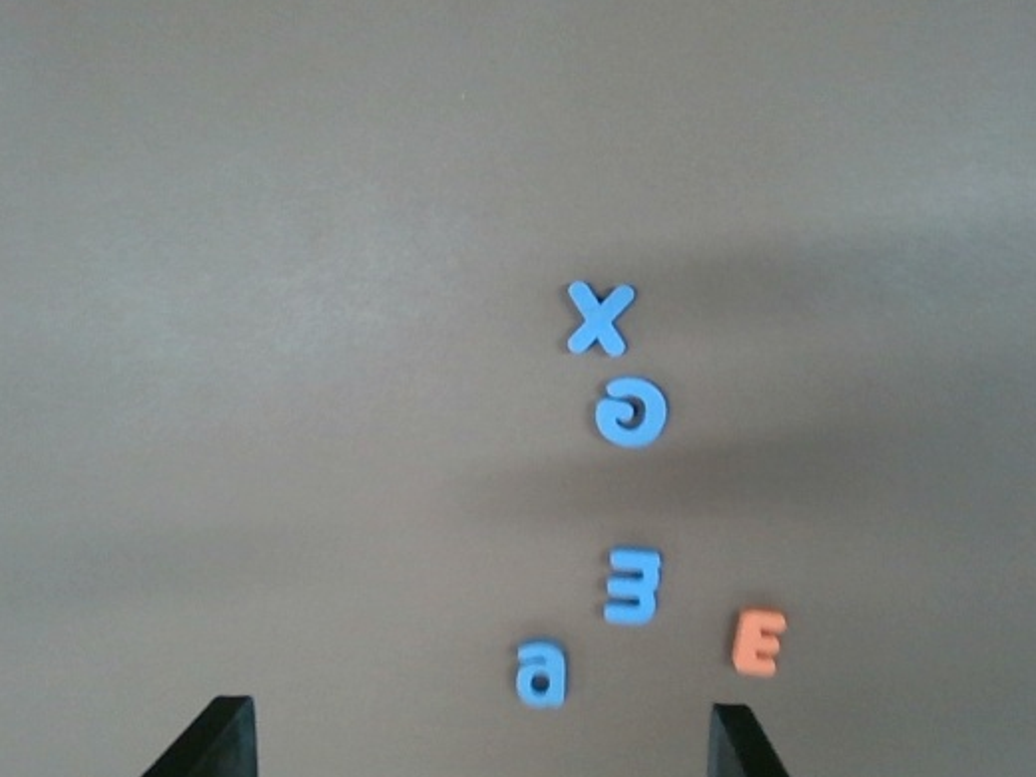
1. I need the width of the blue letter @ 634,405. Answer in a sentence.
I'd say 1.3 inches.
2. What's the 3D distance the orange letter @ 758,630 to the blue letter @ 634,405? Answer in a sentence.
That's roughly 5.1 inches.
